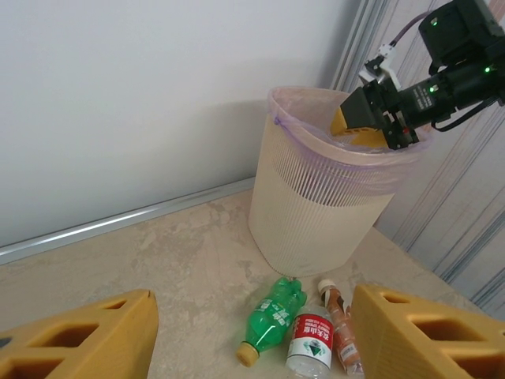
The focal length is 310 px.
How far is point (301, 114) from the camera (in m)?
0.64
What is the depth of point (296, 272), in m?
0.60
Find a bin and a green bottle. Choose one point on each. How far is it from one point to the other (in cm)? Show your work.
Bin: at (323, 198), depth ≈ 47.6 cm
Green bottle: at (276, 317), depth ≈ 46.4 cm
Difference in the image plane ≈ 19.3 cm
Depth difference = 47.6 - 46.4 = 1.2 cm
Total distance = sqrt(difference in the image plane^2 + depth difference^2) = sqrt(19.3^2 + 1.2^2) = 19.3 cm
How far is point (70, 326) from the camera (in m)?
0.07
